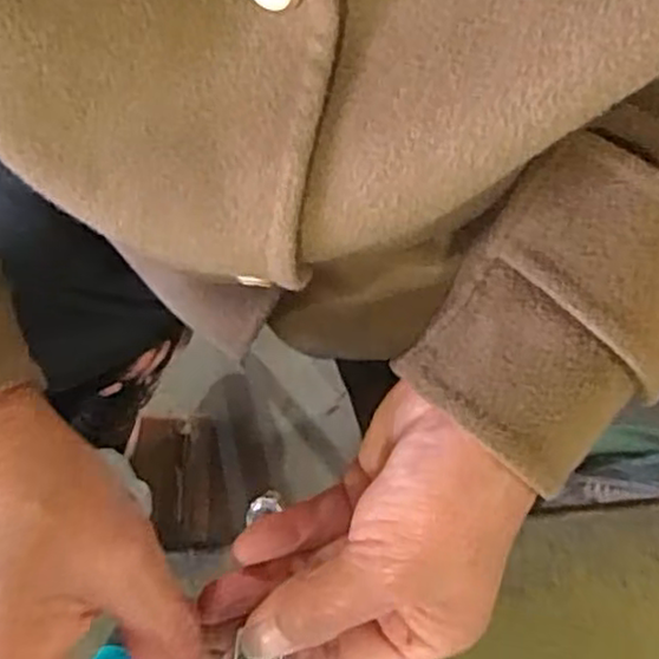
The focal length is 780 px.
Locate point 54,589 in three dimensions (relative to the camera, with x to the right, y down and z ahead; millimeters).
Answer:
(-79, 74, 231)

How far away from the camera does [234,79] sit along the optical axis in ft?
0.71

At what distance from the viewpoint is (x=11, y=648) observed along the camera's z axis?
21.9 centimetres

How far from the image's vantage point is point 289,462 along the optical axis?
102.9 cm

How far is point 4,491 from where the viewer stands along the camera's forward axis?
0.24 metres

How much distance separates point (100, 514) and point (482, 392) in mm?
124

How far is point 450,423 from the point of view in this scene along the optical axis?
25.2 cm

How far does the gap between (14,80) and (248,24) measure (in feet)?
0.21

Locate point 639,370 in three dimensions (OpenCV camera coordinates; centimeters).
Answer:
(9.7, 1.2, 24.7)

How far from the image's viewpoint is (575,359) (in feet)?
0.81

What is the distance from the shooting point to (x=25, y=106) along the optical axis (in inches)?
8.42

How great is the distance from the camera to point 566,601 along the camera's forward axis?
1.130 feet

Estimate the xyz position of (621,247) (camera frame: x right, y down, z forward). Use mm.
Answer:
(92, -27, 245)

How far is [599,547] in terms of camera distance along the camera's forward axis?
0.34m
